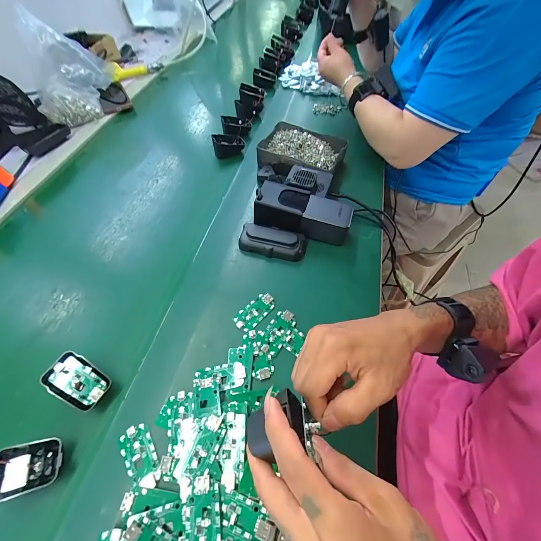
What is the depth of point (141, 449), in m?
0.290
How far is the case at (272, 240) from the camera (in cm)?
44.1
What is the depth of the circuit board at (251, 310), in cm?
38.6
